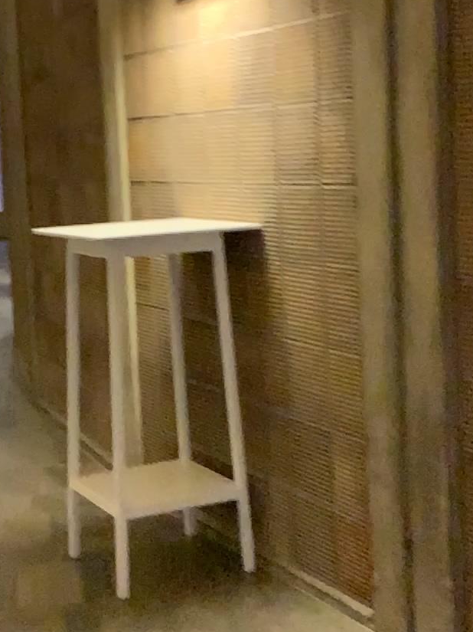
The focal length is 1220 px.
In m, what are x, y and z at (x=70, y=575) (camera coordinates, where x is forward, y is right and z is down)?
(4.07, -0.55, 0.85)

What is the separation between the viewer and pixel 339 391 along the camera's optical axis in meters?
3.68

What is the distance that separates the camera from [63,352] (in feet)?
14.1

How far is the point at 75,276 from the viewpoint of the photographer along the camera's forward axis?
4243 mm

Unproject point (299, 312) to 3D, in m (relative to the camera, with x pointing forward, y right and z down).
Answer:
(3.83, 0.19, -0.01)

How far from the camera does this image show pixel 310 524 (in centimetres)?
392

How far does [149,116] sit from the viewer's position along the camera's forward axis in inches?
187

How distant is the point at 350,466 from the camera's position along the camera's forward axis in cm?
366

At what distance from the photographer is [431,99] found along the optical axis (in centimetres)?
321

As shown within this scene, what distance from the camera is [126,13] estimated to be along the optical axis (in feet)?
15.9

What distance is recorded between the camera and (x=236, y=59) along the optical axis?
159 inches
